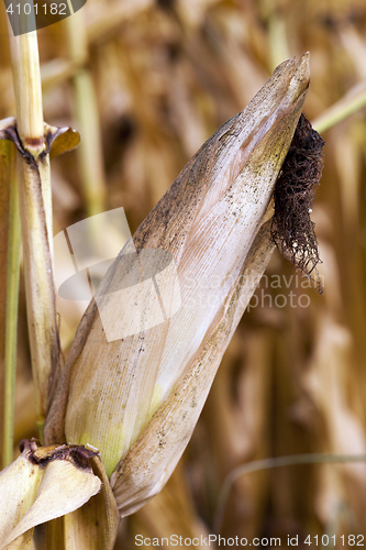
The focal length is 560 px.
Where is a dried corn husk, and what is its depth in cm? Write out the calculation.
Location: (200, 325)
Edges: (118, 503), (306, 54)
Apparent size = √((306 − 118)² + (503 − 54)²) = 487 px
Real size ≈ 22.9 cm
Distance from the camera = focal length × real size / apparent size = 560 × 22.9 / 487 = 26.3 cm
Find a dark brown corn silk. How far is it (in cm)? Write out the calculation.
Location: (300, 201)
Edges: (298, 270), (302, 113)
Apparent size = √((302 − 298)² + (270 − 113)²) = 157 px
Real size ≈ 7.5 cm
Distance from the camera = focal length × real size / apparent size = 560 × 7.5 / 157 = 26.8 cm
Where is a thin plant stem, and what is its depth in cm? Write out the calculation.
Location: (34, 219)
Edges: (24, 34), (41, 437)
Apparent size = √((41 − 24)² + (437 − 34)²) = 403 px
Real size ≈ 19.8 cm
Distance from the camera = focal length × real size / apparent size = 560 × 19.8 / 403 = 27.5 cm
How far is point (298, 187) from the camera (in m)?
0.262
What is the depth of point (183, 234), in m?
0.257
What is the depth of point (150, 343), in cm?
26.1
